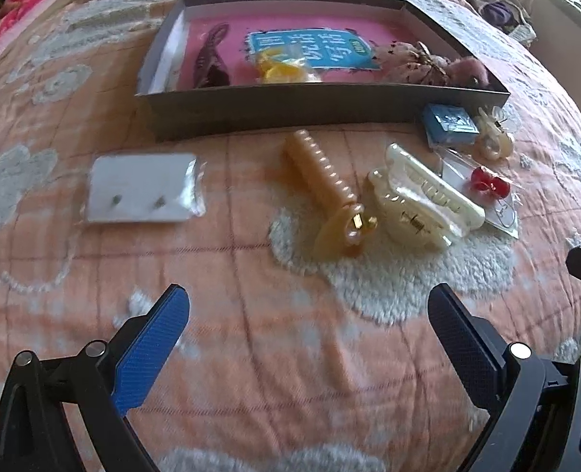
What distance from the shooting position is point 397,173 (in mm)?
154

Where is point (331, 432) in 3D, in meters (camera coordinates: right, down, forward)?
(0.018, 0.094, 0.117)

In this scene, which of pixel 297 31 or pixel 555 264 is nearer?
pixel 555 264

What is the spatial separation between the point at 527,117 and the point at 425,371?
307mm

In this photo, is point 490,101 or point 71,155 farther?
point 490,101

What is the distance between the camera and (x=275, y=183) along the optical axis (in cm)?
16.8

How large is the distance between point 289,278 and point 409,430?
0.341 ft

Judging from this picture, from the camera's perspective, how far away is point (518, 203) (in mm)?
185

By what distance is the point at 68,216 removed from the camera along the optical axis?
0.145 metres

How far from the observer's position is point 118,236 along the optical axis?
144 mm

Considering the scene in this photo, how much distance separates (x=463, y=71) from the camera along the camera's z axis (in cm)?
19.9

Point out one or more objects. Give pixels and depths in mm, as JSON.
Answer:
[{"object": "grey box", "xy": [287, 107], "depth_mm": 173}, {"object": "white earring card", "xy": [141, 194], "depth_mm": 145}, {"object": "blue packet", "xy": [447, 123], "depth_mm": 178}, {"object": "amber ribbed hair clip", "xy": [331, 185], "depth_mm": 154}]

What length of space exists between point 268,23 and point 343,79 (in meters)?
0.136

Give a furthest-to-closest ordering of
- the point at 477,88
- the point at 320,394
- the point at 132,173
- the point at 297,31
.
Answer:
the point at 297,31
the point at 477,88
the point at 132,173
the point at 320,394

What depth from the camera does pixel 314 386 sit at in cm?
12.5

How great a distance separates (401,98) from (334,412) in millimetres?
197

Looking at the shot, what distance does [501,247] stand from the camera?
0.167 metres

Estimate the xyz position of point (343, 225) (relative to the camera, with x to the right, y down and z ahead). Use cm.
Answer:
(2.6, -0.5, 14.5)
